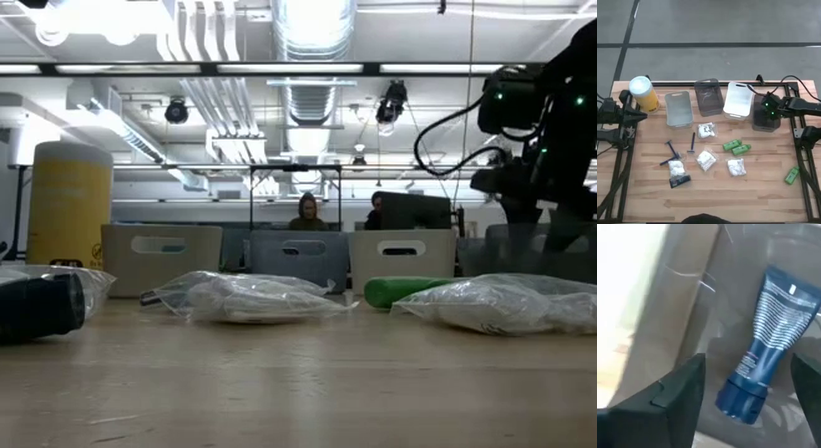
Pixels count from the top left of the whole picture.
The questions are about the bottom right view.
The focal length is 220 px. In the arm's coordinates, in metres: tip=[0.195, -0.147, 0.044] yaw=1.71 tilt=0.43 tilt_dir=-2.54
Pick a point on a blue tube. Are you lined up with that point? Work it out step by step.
Blue tube: at (773, 343)
Where the gripper would land: (759, 357)
Gap right in the image ≈ 0.008 m
Gap up in the image ≈ 0.010 m
Image right, in the arm's axes = (cos(yaw), sin(yaw)) = (cos(1.71), sin(1.71)) = (-0.139, 0.990)
Image up, in the arm's axes = (-sin(yaw), cos(yaw)) = (-0.990, -0.139)
Move = gap right · image right + gap up · image up = 0.008 · (-0.139, 0.990) + 0.010 · (-0.990, -0.139) = (-0.011, 0.007) m
Goal = tip + move = (0.195, -0.147) + (-0.011, 0.007) = (0.184, -0.140) m
Length of the move = √((-0.011)² + 0.007²) = 0.013 m
Lined up (within 0.02 m)? 0.013 < 0.02, so yes
